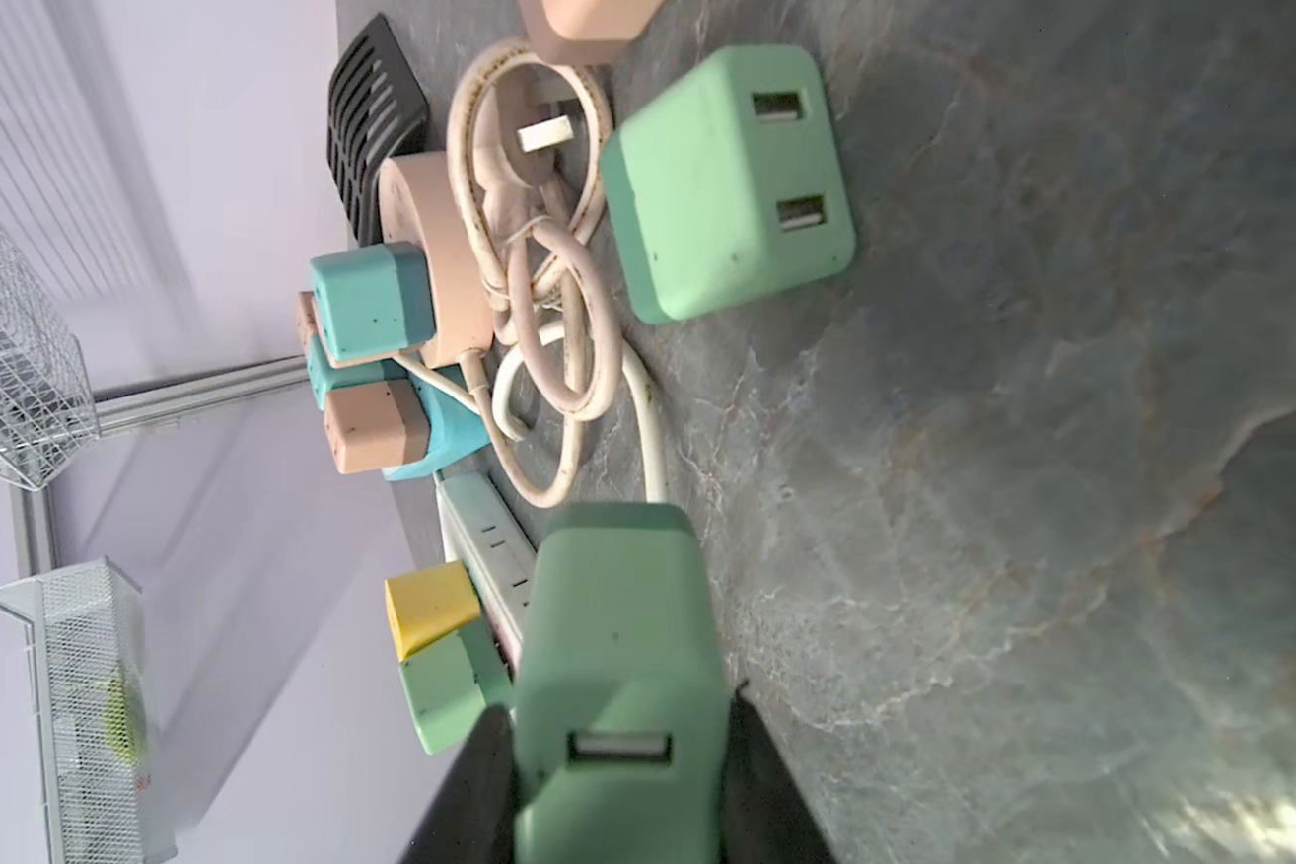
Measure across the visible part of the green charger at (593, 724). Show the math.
Real span ≈ 2.4 cm
Edge pixels: (512, 718), (726, 735)
Span in the image = √((726 − 512)² + (735 − 718)²) = 215 px
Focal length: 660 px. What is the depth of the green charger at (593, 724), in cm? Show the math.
Distance = focal length × real span / span in the image = 660 × 2.4 / 215 = 7.4 cm
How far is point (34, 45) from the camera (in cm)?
44.9
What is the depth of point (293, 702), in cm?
77.1
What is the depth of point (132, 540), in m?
0.783
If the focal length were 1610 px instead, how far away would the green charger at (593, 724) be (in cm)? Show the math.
Distance = focal length × real span / span in the image = 1610 × 2.4 / 215 = 18.0 cm
